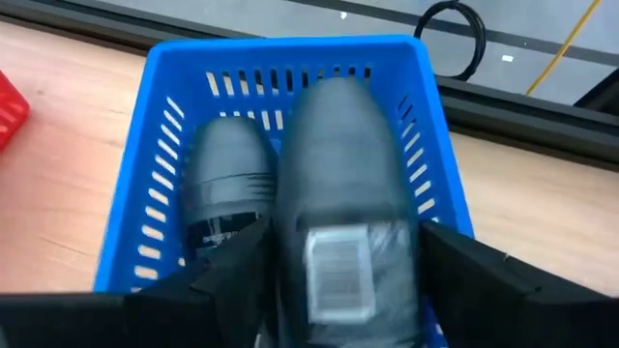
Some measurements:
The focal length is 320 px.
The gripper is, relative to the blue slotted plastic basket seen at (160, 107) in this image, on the right.
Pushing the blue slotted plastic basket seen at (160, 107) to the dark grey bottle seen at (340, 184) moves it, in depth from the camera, closer
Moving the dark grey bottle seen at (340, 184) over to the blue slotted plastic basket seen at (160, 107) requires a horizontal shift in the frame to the left.
